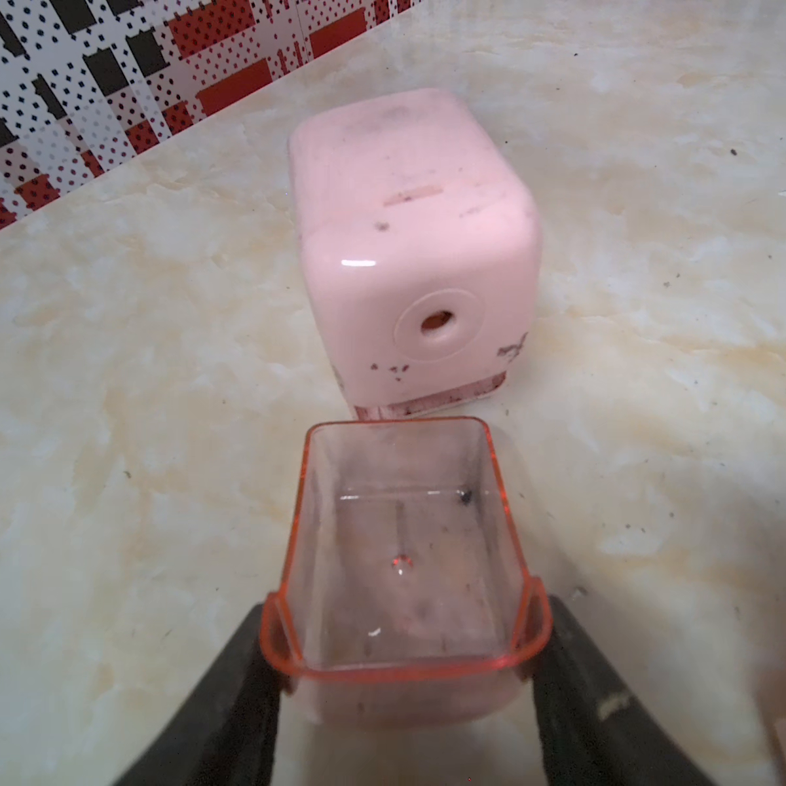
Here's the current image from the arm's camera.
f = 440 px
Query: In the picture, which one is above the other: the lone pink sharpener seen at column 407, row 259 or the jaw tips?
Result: the lone pink sharpener seen at column 407, row 259
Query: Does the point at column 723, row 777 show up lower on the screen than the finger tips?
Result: yes
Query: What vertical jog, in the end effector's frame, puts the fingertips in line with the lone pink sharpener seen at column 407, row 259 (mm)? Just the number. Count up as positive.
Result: 69
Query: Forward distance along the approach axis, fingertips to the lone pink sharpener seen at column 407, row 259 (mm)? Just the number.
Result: 33
